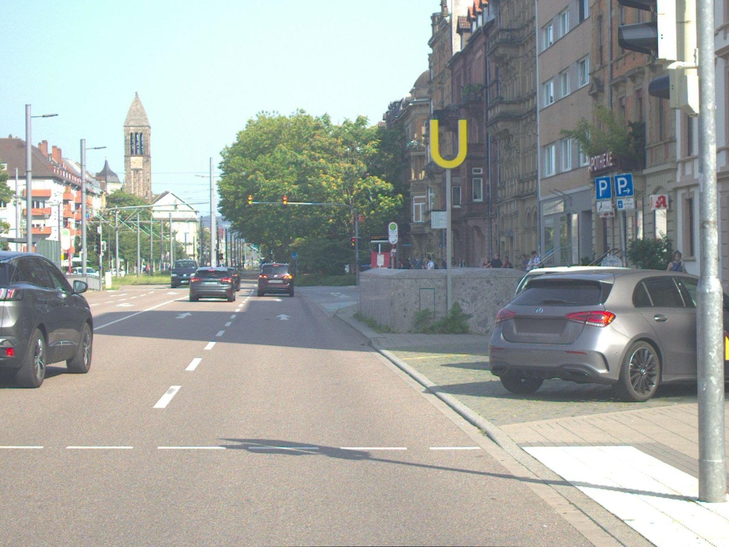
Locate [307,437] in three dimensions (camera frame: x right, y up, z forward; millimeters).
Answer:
(-491, -1399, 13430)

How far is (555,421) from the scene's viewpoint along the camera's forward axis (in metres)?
14.7

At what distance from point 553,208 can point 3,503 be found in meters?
70.6

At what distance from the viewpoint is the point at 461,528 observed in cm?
884

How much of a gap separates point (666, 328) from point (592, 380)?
1.03 m

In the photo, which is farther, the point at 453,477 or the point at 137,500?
the point at 453,477

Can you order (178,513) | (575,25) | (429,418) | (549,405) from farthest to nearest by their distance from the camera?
(575,25)
(549,405)
(429,418)
(178,513)

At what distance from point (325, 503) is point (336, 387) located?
30.5 feet

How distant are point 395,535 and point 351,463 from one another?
10.3 feet

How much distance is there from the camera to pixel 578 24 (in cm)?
7311

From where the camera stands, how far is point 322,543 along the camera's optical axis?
8263mm

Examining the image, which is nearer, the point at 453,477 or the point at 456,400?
the point at 453,477

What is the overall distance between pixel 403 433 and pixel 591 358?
10.6 feet

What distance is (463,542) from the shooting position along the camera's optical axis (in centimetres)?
833

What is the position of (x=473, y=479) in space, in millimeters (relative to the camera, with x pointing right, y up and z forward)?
(754, -1418, 10817)

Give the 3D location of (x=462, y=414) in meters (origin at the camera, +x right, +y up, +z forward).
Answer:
(0.99, -1.41, 15.70)

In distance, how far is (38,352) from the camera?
17.5 meters

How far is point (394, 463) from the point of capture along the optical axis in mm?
11632

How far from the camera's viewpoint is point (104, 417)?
49.0 feet

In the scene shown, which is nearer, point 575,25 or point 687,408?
point 687,408

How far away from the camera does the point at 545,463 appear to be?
11779mm

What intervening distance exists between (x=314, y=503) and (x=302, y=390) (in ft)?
29.1

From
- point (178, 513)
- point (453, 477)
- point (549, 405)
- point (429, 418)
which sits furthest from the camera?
point (549, 405)
